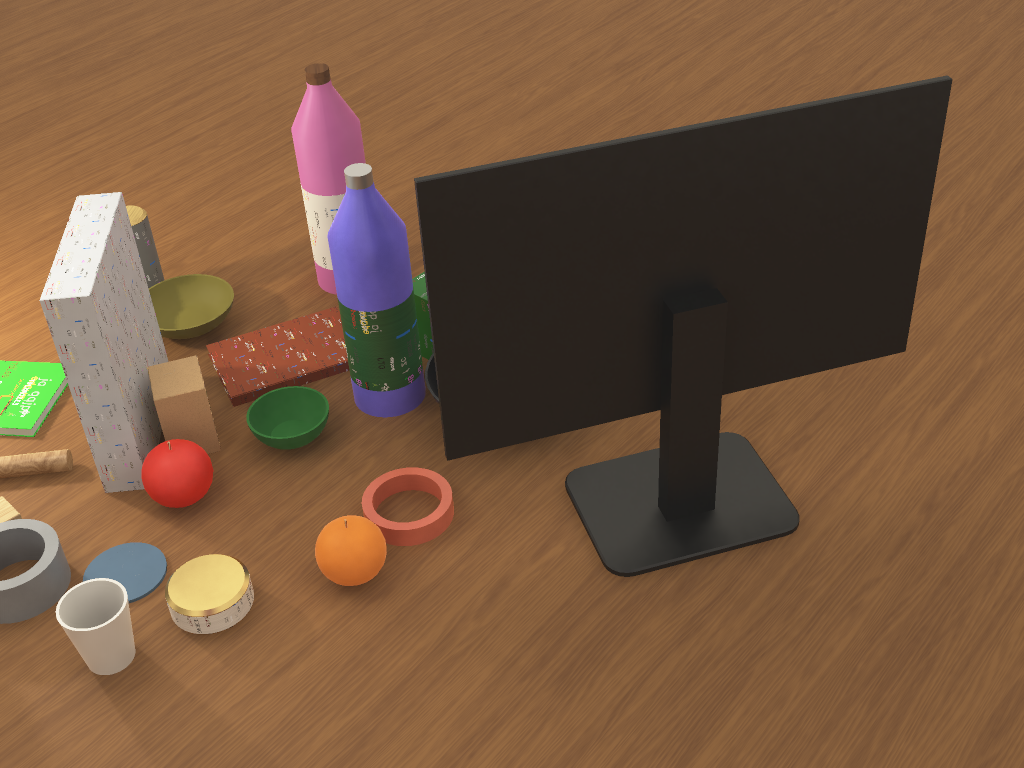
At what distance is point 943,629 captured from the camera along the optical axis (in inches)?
48.73

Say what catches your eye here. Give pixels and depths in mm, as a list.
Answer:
- box (106, 336): 1337 mm
- coaster (130, 568): 1354 mm

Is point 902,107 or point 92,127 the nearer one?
point 902,107

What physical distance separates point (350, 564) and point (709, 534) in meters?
0.38

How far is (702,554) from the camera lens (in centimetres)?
132.2

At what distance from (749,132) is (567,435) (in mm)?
483

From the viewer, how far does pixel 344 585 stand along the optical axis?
51.40 inches

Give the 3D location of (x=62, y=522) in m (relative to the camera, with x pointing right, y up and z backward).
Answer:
(-0.500, -0.154, -1.421)

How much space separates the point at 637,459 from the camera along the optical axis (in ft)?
4.72

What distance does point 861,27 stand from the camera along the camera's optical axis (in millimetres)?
2350

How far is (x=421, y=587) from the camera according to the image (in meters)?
1.32

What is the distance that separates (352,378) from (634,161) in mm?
545

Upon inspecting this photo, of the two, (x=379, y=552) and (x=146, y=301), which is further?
(x=146, y=301)

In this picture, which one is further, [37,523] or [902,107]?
[37,523]

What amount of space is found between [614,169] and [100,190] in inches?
46.23

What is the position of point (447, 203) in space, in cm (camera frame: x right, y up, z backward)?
(-5.5, 15.3, -108.1)

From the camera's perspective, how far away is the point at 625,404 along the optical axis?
127.7cm

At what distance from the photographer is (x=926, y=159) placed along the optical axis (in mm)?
1205
